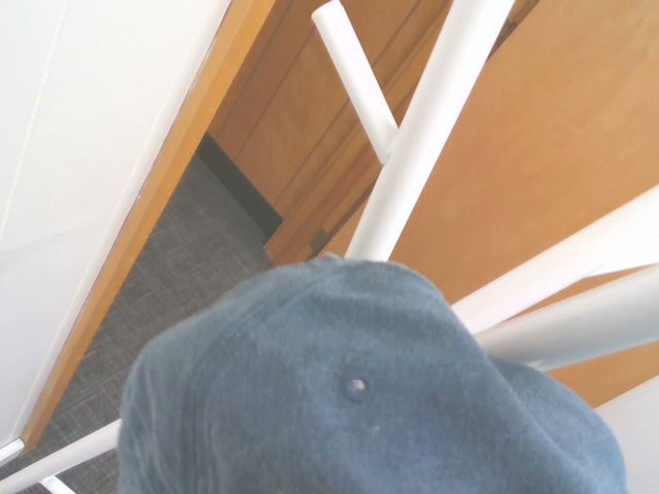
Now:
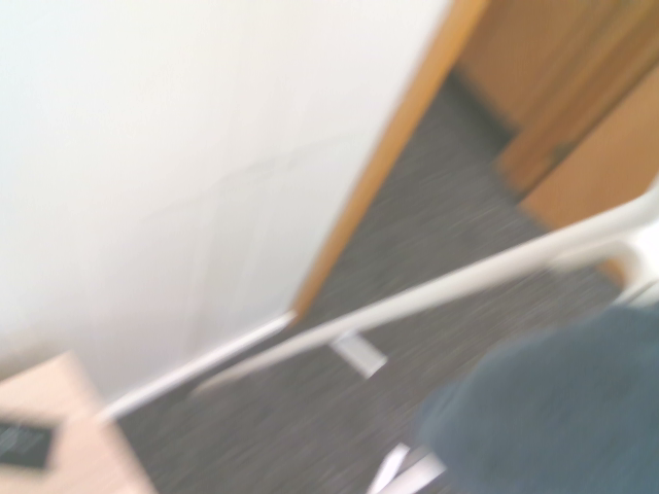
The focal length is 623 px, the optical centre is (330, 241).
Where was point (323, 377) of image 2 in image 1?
out of view
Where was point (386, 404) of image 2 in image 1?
out of view
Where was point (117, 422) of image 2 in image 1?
out of view
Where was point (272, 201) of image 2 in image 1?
out of view
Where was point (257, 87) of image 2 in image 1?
out of view
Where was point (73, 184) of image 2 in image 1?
out of view
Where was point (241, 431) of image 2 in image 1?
out of view
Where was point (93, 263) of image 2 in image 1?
out of view
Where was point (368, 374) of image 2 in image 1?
out of view
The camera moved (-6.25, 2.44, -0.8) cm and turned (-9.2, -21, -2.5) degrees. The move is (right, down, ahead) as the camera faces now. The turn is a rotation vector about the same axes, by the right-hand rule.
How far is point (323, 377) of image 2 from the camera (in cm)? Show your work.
Same point in image 1: out of view, so can't triangulate
Depth ≈ 149.9 cm
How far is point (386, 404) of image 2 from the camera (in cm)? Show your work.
Same point in image 1: out of view, so can't triangulate
Depth ≈ 152.2 cm
